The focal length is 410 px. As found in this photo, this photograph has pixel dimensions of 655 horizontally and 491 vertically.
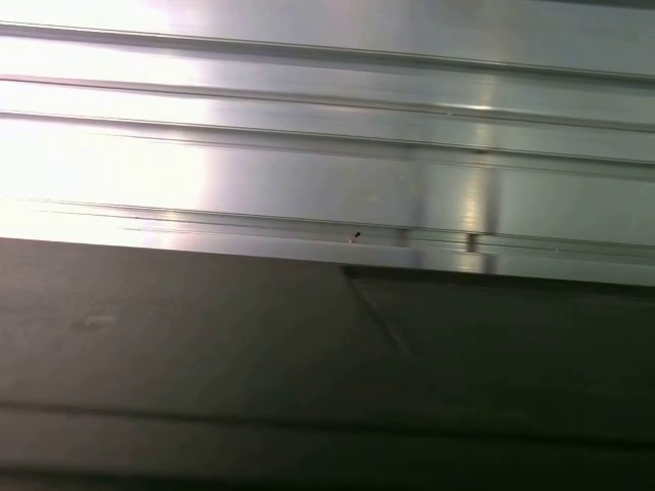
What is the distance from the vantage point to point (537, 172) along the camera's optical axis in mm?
206

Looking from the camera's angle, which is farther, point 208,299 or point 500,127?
point 500,127

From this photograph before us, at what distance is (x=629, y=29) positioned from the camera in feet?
0.616

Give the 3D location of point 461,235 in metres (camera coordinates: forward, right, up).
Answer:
(0.215, 0.071, 0.008)

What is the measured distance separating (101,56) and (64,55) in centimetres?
1.7

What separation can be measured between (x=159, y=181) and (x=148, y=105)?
1.42 inches

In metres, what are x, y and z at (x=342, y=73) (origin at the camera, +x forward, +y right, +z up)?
(0.190, 0.008, 0.084)

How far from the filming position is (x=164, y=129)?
0.198 m

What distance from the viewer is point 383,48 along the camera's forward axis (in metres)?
0.187

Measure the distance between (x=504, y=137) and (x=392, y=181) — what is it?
59mm

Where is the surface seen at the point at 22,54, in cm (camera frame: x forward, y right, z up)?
(18.7, -14.2, 9.2)

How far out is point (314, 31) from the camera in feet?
0.607

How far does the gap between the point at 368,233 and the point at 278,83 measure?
3.39 inches

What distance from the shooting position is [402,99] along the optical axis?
194mm

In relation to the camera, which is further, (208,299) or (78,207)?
(78,207)

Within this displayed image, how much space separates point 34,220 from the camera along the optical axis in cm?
20.4

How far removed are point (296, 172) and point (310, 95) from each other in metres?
0.037

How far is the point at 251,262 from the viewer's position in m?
0.201

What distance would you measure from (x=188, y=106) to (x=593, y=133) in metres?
0.199

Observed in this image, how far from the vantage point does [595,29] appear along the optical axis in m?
0.188
